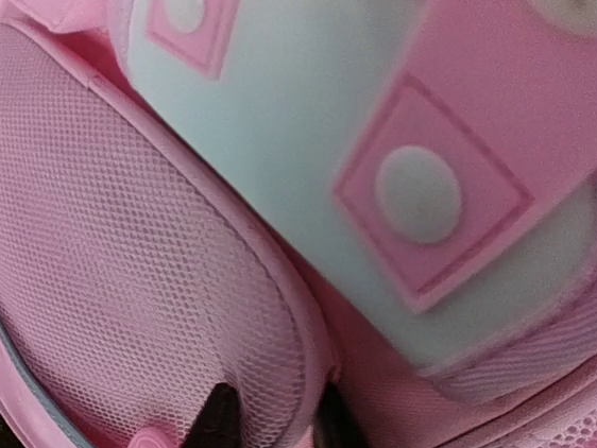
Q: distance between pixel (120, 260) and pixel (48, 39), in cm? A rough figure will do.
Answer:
Roughly 8 cm
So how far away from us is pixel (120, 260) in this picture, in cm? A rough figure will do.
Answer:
Roughly 8 cm
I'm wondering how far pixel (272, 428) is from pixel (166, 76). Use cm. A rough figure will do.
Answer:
Roughly 8 cm
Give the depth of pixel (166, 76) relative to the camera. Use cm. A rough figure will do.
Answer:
Roughly 7 cm
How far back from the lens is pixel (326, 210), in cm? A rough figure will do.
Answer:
Roughly 7 cm
